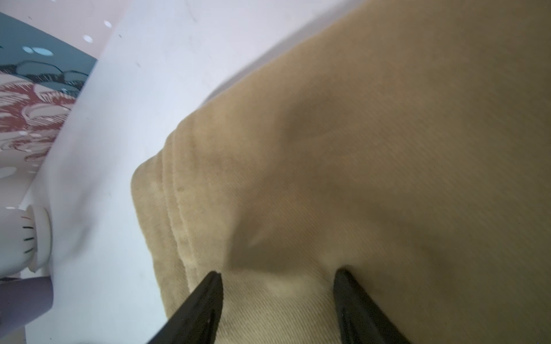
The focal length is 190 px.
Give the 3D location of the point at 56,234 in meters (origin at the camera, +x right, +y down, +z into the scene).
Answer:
(-0.302, 0.080, 0.267)

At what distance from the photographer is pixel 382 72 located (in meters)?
0.087

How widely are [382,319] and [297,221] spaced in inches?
1.82

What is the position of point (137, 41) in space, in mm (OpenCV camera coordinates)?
(-135, -120, 189)

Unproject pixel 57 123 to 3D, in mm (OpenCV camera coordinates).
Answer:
(-310, -64, 275)

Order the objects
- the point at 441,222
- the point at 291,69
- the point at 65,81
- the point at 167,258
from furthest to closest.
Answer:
1. the point at 65,81
2. the point at 167,258
3. the point at 291,69
4. the point at 441,222

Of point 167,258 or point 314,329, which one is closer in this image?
point 314,329

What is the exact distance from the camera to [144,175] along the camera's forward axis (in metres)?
0.149

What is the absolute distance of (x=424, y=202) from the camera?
0.078 m

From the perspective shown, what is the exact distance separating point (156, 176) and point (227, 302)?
0.316 feet

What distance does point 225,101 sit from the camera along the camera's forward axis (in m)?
0.123

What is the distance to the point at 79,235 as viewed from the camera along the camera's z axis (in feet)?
0.762

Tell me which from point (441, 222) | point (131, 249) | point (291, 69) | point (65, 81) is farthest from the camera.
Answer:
point (65, 81)

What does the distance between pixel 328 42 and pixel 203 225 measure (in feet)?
0.381

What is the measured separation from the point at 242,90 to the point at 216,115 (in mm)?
23

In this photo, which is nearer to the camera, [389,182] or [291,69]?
[389,182]

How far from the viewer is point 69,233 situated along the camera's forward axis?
246mm

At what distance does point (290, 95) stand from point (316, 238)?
69 millimetres

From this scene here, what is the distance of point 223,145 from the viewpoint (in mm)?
119

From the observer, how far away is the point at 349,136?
0.091m

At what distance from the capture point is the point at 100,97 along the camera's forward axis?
22.0 cm

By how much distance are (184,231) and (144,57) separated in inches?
6.40
